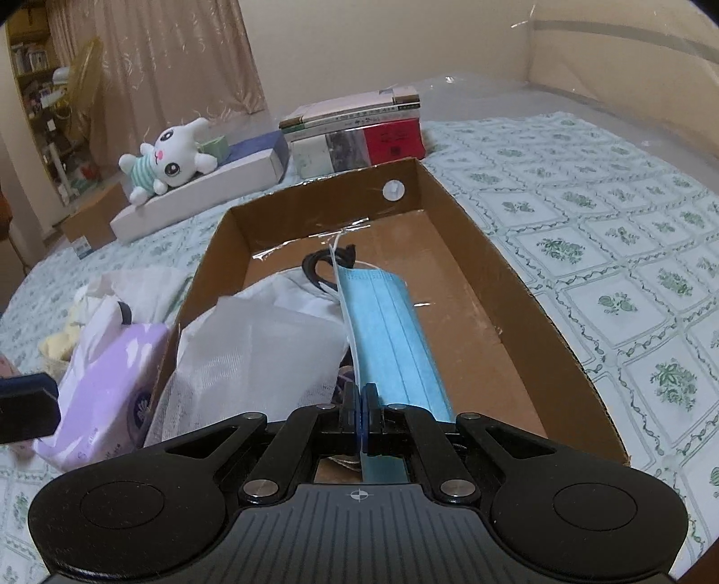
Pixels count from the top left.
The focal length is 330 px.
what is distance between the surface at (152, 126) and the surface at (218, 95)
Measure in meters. ~0.492 meters
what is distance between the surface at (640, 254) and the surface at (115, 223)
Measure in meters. ~0.818 meters
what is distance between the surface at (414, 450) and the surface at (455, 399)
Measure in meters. ~0.133 meters
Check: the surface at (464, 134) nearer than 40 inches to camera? yes
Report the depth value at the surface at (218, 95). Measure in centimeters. ~163.9 centimeters
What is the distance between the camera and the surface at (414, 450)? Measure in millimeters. ~73 millimeters
